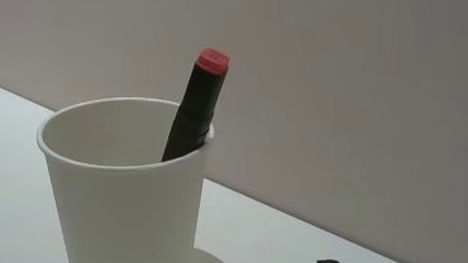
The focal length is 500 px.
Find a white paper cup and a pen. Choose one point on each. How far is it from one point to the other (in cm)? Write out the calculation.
White paper cup: pixel (127, 205), depth ≈ 22.4 cm
Pen: pixel (195, 111), depth ≈ 22.1 cm
Difference in the image plane ≈ 5.2 cm
Depth difference = 22.4 - 22.1 = 0.3 cm
Straight-line distance = sqrt(difference in the image plane^2 + depth difference^2) = sqrt(5.2^2 + 0.3^2) = 5.2 cm
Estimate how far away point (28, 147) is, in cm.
47.2
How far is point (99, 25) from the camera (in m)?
0.47
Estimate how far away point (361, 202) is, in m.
0.33
